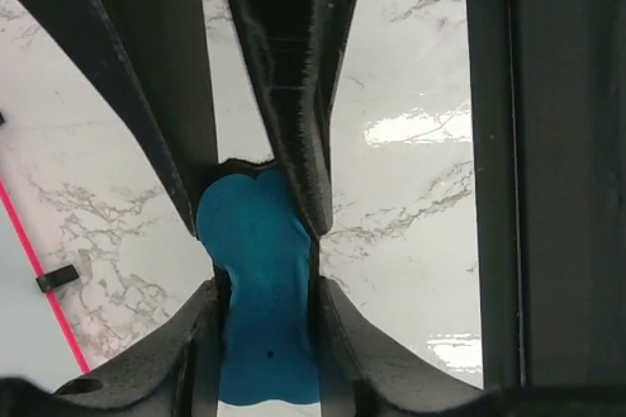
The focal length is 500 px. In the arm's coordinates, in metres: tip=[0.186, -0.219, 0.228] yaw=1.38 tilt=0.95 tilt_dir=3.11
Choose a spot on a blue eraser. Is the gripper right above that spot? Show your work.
Blue eraser: at (261, 252)
Where the gripper would land: (269, 290)
Gap right in the image ≈ 0.004 m
Gap up in the image ≈ 0.011 m
Image right, in the arm's axes = (cos(yaw), sin(yaw)) = (cos(1.38), sin(1.38)) = (0.190, 0.982)
Image up, in the arm's axes = (-sin(yaw), cos(yaw)) = (-0.982, 0.190)
Move = gap right × image right + gap up × image up = 0.004 × (0.190, 0.982) + 0.011 × (-0.982, 0.190) = (-0.010, 0.006) m
New position = tip + move = (0.186, -0.219) + (-0.010, 0.006) = (0.176, -0.213) m
Distance to move = √((-0.010)² + 0.006²) = 0.012 m
Lined up (within 0.02 m)? 0.012 < 0.02, so yes
